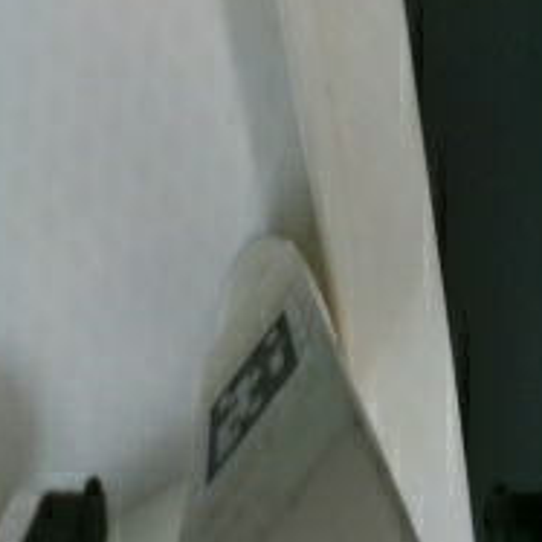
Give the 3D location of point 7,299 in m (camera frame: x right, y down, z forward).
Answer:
(-0.080, 0.005, 0.139)

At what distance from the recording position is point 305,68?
11.1cm

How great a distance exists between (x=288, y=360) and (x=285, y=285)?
2.8 cm

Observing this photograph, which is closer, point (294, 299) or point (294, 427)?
point (294, 427)

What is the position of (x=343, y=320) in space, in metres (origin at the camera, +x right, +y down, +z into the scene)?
(0.019, 0.007, 0.120)

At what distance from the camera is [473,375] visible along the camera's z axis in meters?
0.155

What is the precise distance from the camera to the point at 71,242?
0.451 feet

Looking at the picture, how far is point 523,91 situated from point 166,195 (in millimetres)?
111

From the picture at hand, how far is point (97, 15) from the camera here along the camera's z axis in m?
0.130

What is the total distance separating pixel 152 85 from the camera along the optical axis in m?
0.133

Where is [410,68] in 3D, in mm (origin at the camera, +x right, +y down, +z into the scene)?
(34, -28, 112)

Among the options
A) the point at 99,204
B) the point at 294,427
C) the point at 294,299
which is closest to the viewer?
the point at 294,427

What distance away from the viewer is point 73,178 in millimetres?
135

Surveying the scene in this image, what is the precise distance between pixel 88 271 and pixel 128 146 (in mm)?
25

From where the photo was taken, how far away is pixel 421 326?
4.77 inches

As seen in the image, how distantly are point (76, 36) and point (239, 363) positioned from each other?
0.075 m

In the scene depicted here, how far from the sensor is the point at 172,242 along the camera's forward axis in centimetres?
13.9

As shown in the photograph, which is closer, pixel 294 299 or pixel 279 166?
pixel 294 299

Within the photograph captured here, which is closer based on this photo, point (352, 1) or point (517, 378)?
point (352, 1)

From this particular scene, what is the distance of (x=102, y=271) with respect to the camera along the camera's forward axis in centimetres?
13.9

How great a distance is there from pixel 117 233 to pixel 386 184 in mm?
79

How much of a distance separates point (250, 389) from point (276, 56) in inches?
2.59

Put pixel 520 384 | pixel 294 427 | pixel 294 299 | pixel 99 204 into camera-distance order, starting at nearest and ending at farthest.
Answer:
1. pixel 294 427
2. pixel 294 299
3. pixel 99 204
4. pixel 520 384
